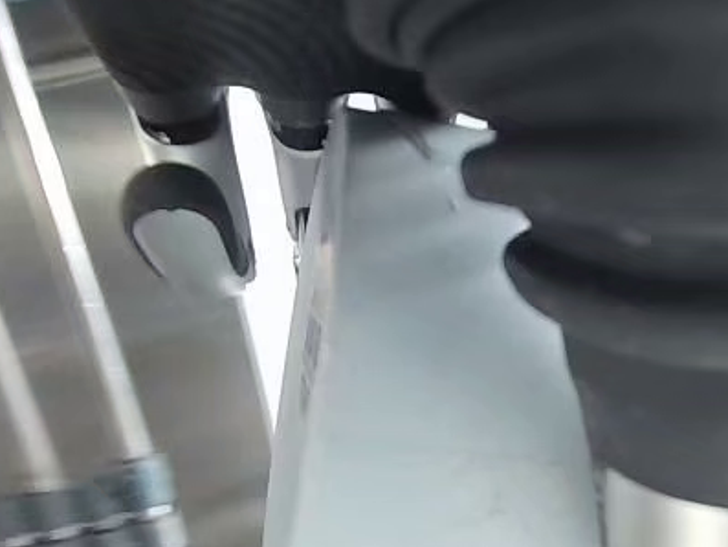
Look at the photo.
Is the surface at (409, 263) less than 18 cm out from the lens? Yes or no?
Yes
I want to know how far the surface at (595, 391) is from the camera. Reply in plain English.
6.0 cm from the camera.
Along the viewing direction, how far away is the surface at (617, 481)? Reply in plain English.
6.4 cm from the camera.
Say which is more distant from the camera: the surface at (497, 364) or the surface at (230, 245). Reply in plain English.
That's the surface at (230, 245).
Tell me the distance from the viewpoint to the surface at (186, 156). Reply in plain English.
Depth: 10.8 cm.
